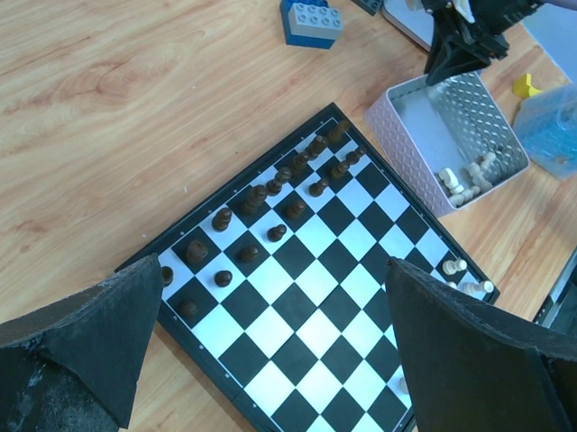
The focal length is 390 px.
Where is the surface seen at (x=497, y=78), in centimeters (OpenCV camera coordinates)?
(33.8, -22.3, 64.0)

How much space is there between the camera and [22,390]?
6.5 centimetres

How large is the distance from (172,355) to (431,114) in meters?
0.461

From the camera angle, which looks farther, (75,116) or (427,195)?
(427,195)

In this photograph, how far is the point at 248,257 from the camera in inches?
14.89

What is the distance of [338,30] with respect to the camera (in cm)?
49.7

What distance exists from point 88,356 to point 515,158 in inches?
23.14

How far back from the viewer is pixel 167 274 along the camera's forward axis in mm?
336

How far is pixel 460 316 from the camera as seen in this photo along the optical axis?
0.092 metres

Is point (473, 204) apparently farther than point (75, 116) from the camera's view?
Yes

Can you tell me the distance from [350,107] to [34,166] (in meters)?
0.370

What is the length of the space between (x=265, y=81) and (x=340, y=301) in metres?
0.278

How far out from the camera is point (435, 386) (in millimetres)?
105

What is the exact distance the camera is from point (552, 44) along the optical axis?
76.8 cm

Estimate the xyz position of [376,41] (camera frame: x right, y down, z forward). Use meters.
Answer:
(0.127, -0.253, 0.568)

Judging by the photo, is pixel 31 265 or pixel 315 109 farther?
pixel 315 109

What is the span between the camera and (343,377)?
15.27 inches

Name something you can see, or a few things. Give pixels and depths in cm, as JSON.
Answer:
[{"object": "blue brick", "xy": [310, 41], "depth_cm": 51.0}]
